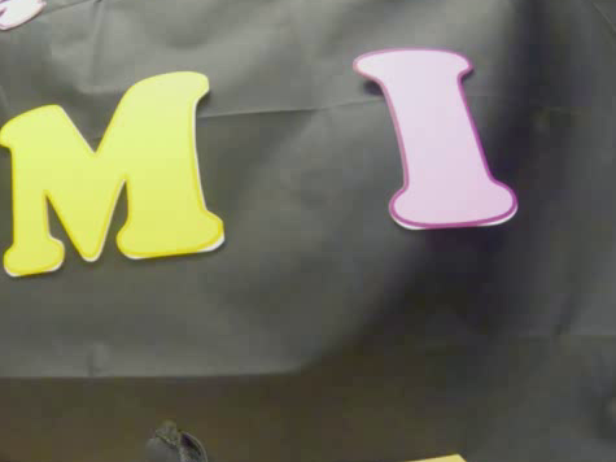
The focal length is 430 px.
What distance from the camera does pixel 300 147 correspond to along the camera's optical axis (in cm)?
55.1

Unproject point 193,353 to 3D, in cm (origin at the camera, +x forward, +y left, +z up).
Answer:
(50.2, 14.3, -17.2)

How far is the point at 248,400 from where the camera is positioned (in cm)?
50.2

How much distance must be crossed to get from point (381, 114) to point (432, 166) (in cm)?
10.1

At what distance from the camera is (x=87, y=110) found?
0.58m

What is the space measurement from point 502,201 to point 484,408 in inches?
12.68

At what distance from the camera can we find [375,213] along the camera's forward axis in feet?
1.72

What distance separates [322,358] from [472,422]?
260 mm

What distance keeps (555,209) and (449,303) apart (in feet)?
0.74

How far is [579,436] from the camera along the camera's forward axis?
49.4 cm

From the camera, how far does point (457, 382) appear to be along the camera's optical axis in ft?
1.73

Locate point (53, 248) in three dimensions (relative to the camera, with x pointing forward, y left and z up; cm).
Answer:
(53.6, 35.5, -0.6)

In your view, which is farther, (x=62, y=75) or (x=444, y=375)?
(x=62, y=75)

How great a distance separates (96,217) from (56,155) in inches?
5.79

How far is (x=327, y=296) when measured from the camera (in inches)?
20.25

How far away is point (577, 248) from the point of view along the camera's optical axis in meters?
0.53

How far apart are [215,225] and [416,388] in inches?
14.05

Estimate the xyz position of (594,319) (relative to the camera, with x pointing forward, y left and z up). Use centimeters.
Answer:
(51.5, -42.5, -9.9)

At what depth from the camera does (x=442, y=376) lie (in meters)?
0.53

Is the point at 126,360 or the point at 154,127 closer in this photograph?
the point at 126,360

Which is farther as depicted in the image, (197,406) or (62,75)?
(62,75)
